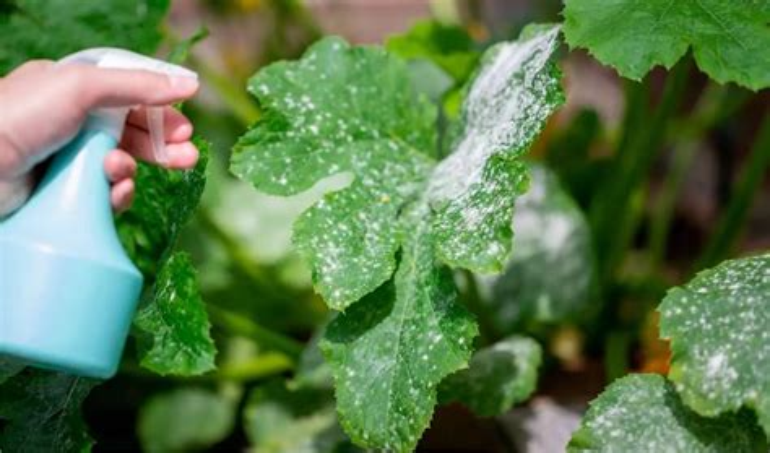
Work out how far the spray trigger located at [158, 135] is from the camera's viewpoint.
98.1 cm from the camera.

